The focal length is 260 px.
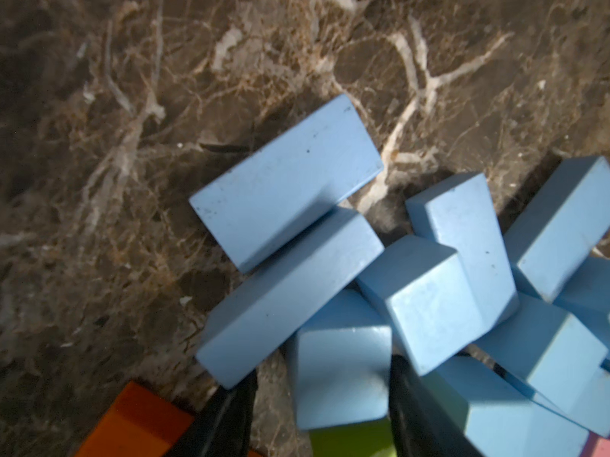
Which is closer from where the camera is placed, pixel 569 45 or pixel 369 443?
pixel 369 443

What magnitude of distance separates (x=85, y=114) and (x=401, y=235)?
4.79 inches

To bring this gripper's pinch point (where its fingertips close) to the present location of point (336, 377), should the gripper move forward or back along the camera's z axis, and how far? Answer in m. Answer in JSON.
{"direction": "back", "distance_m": 0.017}

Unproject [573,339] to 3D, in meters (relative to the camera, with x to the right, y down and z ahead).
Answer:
(0.103, 0.040, 0.095)

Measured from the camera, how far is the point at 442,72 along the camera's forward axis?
10.4 cm

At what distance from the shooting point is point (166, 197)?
0.305 feet

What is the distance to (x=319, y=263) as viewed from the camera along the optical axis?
0.08 meters

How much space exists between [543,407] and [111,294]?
19.0cm

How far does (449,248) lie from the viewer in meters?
0.09

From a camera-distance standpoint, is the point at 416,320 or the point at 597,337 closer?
the point at 416,320

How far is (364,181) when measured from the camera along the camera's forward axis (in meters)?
0.09

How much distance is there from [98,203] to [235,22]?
0.245 feet

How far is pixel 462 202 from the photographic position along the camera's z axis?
0.316 feet

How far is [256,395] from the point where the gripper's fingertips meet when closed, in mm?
31

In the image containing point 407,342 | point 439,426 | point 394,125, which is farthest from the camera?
point 394,125

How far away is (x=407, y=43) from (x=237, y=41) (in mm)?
66

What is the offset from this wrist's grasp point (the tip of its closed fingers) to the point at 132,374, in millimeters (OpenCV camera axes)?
(-68, 2, 2)

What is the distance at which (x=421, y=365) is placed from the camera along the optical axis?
85 millimetres

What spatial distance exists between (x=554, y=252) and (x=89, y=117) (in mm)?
185

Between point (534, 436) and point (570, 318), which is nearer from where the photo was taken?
point (570, 318)

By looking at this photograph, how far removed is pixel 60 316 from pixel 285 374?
0.08 meters

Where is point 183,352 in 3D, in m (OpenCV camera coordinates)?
(-0.046, 0.044, 0.101)

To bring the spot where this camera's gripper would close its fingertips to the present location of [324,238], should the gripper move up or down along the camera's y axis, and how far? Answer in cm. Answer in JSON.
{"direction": "up", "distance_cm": 4.5}

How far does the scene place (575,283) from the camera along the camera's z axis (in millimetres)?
112

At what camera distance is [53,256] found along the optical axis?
90mm

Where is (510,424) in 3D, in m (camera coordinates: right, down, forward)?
(0.077, 0.069, 0.094)

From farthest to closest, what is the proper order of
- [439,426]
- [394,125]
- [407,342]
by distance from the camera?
[394,125] > [407,342] > [439,426]
